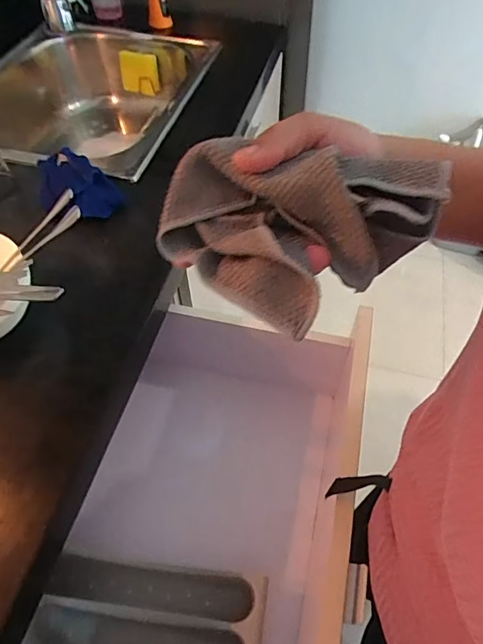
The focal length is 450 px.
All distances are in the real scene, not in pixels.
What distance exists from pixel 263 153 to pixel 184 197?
0.06 m

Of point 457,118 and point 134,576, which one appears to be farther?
point 457,118

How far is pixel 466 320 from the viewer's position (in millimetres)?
1438

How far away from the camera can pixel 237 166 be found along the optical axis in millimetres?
259

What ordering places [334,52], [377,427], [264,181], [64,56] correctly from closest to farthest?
1. [264,181]
2. [64,56]
3. [334,52]
4. [377,427]

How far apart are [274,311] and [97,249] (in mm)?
424

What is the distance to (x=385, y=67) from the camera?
4.475 ft

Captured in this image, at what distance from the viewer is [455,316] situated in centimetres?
143.2

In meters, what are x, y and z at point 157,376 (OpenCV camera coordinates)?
(-0.136, 0.093, 0.757)

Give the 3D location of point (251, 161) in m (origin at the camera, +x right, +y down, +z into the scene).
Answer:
(0.007, -0.087, 0.255)

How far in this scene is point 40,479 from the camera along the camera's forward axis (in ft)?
1.46

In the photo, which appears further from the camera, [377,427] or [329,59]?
[377,427]

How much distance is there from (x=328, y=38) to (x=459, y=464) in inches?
46.67

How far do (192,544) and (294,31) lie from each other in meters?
1.05

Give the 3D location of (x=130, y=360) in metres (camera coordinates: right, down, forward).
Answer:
(-0.129, 0.048, 0.547)

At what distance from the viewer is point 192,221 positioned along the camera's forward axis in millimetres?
274

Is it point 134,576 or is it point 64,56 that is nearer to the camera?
point 134,576

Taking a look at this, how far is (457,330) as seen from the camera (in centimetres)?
144.2

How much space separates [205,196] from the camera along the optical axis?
0.912 feet

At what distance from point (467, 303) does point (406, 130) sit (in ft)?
2.04

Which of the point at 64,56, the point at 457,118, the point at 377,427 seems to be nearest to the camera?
the point at 64,56

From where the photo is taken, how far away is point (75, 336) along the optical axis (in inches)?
21.14

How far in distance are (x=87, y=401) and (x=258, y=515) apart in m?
0.31
